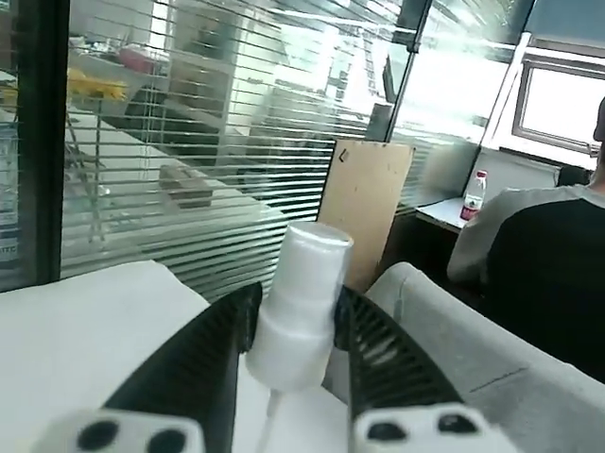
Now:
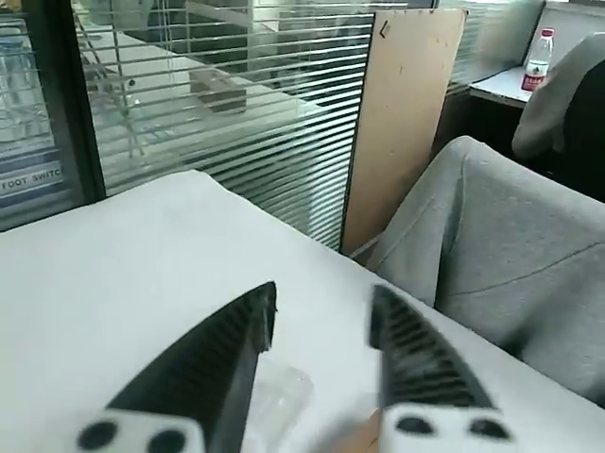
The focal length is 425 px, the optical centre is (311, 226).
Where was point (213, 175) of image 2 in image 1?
[170, 266]
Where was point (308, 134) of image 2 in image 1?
[267, 237]
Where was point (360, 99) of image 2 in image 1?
[318, 209]
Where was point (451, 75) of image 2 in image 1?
[400, 198]
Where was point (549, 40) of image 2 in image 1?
[483, 180]
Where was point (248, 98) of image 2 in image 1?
[213, 199]
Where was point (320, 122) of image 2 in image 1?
[280, 227]
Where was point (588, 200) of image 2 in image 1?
[504, 333]
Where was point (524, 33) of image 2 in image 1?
[463, 170]
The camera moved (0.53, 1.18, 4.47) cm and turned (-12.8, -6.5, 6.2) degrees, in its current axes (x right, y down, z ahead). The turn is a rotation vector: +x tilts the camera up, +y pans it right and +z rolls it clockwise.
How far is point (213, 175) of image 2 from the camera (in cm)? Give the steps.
In image 1: (170, 266)
Lens distortion: small
With the camera's turn undone = (170, 266) rotated by (12.8, 6.5, -6.2) degrees = (222, 183)
Shift in x = 222 - 213 = 9 px, too small to triangulate
Estimated depth: about 84.4 cm
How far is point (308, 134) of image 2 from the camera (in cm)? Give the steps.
In image 1: (267, 237)
Lens distortion: small
With the camera's turn undone = (267, 237) rotated by (12.8, 6.5, -6.2) degrees = (311, 143)
Shift in y = 143 - 134 = 9 px, too small to triangulate
Estimated depth: about 100.5 cm
